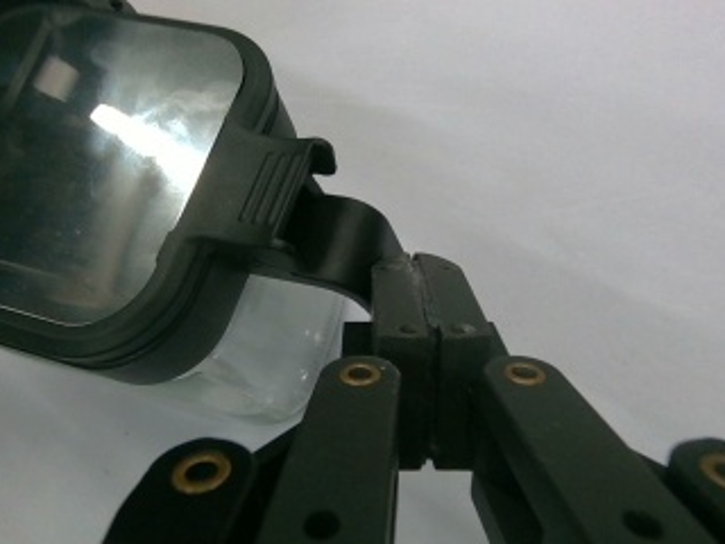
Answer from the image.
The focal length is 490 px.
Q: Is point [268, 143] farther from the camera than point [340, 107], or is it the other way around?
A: point [340, 107]
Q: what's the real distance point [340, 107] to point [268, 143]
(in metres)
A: 0.137 m
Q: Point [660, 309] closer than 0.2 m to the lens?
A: yep
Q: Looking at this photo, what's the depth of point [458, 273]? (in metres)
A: 0.099 m
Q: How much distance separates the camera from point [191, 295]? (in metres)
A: 0.097 m
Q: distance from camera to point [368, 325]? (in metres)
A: 0.092 m
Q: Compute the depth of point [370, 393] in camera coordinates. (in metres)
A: 0.067 m
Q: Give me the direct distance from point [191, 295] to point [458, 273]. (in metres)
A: 0.053 m
